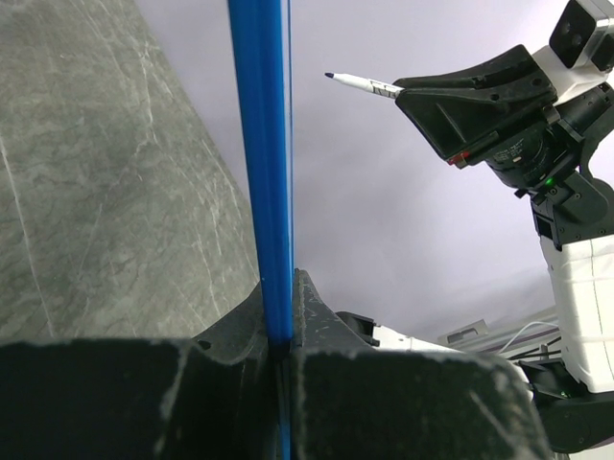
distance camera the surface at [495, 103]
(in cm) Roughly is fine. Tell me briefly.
The z-distance from the camera to the surface at [495, 103] is 30 centimetres.
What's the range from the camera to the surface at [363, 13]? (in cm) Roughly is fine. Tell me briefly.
The distance between the lens and the surface at [363, 13] is 63 centimetres.
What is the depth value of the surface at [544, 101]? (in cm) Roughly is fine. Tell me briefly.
The camera is separated from the surface at [544, 101] by 30 centimetres.
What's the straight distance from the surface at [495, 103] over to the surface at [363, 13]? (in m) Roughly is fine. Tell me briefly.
The straight-line distance between the surface at [495, 103] and the surface at [363, 13] is 0.42 metres.
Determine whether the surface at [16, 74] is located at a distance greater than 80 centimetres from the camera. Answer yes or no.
No.
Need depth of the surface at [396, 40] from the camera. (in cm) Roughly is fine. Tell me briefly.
Measured from the camera, the surface at [396, 40] is 63 centimetres away.
